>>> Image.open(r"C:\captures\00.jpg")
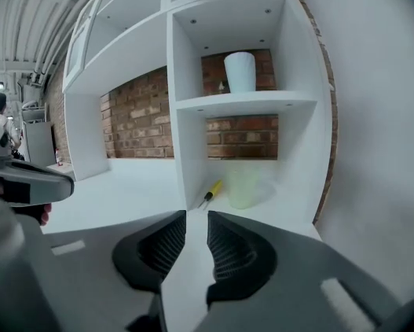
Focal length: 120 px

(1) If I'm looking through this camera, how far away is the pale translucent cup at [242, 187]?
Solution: 0.253 m
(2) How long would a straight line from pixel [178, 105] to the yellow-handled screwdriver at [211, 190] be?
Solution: 0.238 m
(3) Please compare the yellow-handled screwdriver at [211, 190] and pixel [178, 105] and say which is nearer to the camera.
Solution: pixel [178, 105]
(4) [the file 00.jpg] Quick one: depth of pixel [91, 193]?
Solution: 0.369 m
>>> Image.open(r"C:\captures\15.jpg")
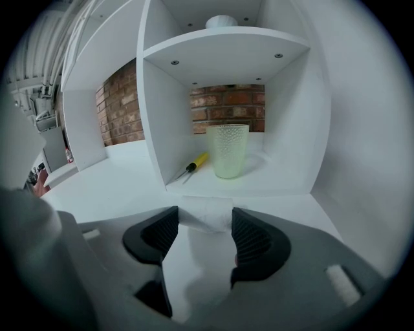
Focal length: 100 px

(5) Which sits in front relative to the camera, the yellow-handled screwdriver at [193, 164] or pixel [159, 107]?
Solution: pixel [159, 107]
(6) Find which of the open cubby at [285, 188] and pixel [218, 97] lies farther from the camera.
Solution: pixel [218, 97]
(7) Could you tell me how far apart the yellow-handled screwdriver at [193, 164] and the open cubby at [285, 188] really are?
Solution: 0.197 m
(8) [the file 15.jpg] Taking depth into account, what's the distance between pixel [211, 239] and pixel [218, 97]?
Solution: 0.462 m
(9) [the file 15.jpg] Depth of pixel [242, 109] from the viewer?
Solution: 0.375 m
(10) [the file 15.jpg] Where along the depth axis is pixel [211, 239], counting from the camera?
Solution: 0.099 m
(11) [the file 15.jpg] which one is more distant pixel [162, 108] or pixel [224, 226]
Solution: pixel [162, 108]
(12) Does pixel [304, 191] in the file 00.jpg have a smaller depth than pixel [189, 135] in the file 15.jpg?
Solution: yes
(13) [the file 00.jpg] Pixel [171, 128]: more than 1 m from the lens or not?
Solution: no
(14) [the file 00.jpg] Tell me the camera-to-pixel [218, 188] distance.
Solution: 0.362 m
